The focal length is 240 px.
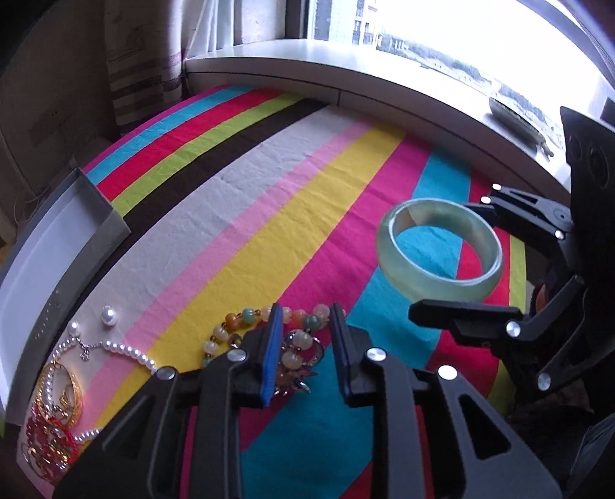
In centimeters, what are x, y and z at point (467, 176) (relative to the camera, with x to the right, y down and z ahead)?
(21.1, -10.1, 24.8)

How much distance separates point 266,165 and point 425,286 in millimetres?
188

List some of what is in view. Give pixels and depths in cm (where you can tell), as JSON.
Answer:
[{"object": "white window sill", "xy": [346, 61]}, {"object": "metal pendant", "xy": [300, 345], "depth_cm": 12.0}, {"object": "beaded bracelet", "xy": [246, 316]}, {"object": "pearl necklace", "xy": [127, 351]}]

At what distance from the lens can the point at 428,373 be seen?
0.071 m

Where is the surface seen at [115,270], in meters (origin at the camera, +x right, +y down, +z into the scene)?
(-0.159, 0.015, 0.149)

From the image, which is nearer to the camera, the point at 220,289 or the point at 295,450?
the point at 295,450

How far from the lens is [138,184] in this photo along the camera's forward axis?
20.4 cm

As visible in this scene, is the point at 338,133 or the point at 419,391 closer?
the point at 419,391

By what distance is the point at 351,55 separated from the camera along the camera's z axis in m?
0.357

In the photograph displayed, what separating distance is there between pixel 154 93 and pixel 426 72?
71.3 centimetres

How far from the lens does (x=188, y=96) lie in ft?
1.442

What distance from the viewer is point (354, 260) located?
0.557 ft

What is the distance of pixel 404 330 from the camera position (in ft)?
0.470

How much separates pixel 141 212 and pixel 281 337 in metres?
0.184

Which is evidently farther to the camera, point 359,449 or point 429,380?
point 359,449

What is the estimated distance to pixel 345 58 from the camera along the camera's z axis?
319 mm

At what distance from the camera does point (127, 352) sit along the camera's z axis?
11.5 cm

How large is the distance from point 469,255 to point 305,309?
0.516 feet
